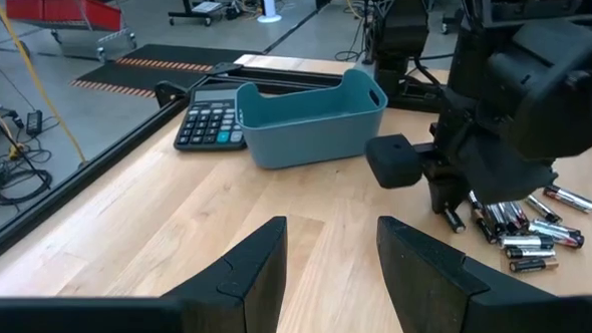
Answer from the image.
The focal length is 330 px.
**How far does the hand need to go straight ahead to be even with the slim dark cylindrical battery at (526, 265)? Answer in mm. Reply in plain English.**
The forward offset of the slim dark cylindrical battery at (526, 265) from the gripper's fingertips along the gripper's axis is 172 mm.

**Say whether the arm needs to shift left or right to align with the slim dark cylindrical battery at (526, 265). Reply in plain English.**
For alignment with the slim dark cylindrical battery at (526, 265), the direction of travel is right.

